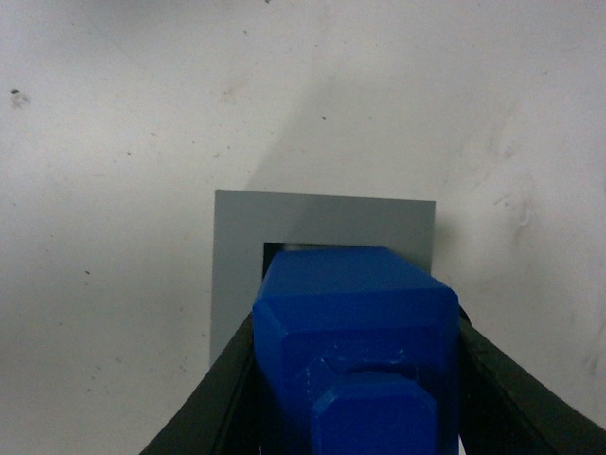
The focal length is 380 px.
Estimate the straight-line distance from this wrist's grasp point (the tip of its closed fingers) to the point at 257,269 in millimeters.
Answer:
61

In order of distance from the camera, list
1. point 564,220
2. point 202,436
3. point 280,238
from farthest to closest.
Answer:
point 564,220, point 280,238, point 202,436

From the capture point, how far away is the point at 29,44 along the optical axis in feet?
0.722

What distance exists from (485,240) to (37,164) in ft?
0.913

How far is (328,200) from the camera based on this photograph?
0.501 feet

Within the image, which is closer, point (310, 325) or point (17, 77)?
point (310, 325)

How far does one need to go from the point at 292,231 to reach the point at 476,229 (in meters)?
0.143

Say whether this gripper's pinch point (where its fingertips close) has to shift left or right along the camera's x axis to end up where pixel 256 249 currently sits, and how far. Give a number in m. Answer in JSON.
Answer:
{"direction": "left", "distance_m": 0.027}

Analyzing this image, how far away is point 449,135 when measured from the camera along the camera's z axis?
0.235 metres

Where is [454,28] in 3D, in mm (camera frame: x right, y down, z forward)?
(95, -127, 234)

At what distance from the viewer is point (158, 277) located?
0.229m

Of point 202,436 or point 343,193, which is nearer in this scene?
point 202,436

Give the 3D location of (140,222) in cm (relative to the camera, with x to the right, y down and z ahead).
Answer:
(-9.8, -0.6, 22.7)

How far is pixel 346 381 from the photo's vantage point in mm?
69

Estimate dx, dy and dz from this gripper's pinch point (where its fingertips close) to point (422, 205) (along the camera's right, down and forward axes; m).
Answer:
(0.041, -0.034, 0.055)

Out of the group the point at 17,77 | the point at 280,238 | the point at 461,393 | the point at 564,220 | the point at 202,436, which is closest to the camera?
the point at 202,436

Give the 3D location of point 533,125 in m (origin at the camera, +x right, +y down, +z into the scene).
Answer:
(0.147, -0.068, 0.239)

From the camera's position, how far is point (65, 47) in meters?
0.221

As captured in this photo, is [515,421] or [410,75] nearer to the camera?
[515,421]

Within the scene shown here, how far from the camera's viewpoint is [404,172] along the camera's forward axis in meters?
0.234

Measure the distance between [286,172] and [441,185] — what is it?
0.097m

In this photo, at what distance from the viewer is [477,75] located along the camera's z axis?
236mm

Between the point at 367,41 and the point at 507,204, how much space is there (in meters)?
0.135

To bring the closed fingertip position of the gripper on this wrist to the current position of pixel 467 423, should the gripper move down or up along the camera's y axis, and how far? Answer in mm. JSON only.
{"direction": "down", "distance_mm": 19}

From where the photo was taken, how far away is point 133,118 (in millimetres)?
224

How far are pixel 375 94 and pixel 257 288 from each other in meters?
0.147

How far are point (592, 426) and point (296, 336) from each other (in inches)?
2.02
